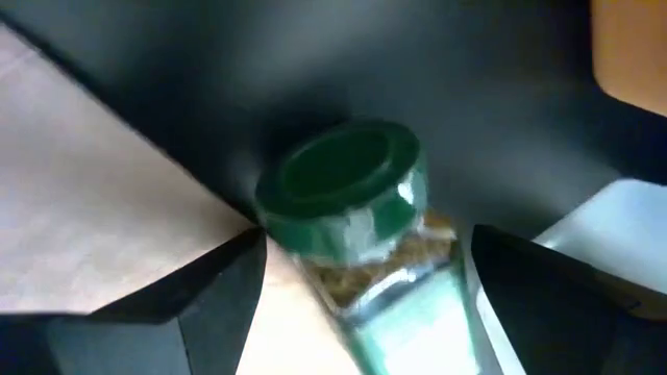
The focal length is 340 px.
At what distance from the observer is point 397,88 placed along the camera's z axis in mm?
115

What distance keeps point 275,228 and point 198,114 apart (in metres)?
0.040

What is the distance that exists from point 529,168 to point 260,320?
13.7 centimetres

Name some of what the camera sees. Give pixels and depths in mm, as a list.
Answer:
- pink cloth [94, 188]: 89 mm
- green-lidded jar [349, 198]: 79 mm

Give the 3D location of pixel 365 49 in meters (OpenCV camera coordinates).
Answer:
(0.010, -0.043, 0.105)

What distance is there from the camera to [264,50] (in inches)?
3.73

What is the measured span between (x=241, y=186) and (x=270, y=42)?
0.147ft

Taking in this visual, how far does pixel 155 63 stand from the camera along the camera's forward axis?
87mm

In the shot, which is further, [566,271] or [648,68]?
[648,68]

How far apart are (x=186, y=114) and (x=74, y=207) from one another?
38mm

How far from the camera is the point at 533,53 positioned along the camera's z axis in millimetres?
129

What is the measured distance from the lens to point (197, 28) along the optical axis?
0.087m

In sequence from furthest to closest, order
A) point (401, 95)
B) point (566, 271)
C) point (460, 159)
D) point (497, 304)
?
point (460, 159), point (401, 95), point (497, 304), point (566, 271)

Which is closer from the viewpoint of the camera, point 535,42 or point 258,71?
point 258,71

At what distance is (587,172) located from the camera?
17.5 centimetres

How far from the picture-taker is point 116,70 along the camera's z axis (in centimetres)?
8.4

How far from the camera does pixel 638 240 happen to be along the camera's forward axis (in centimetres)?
15.3

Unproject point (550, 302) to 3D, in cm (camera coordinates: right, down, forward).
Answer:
(4.7, 2.5, 7.3)
